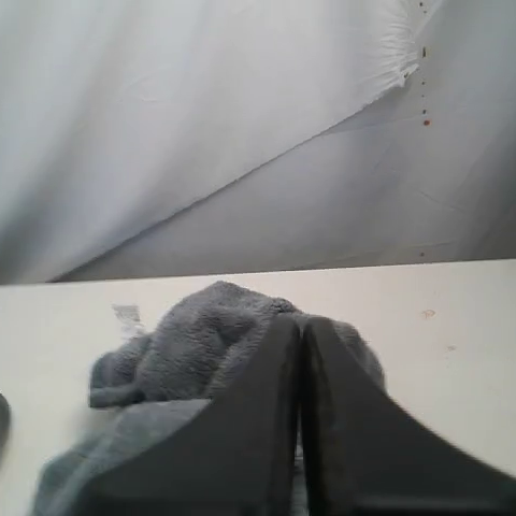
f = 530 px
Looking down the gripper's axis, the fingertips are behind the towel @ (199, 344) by 27.6 centimetres.
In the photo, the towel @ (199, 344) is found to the left of the gripper.
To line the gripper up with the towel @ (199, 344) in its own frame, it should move 7.6 centimetres left and 16.0 centimetres down.
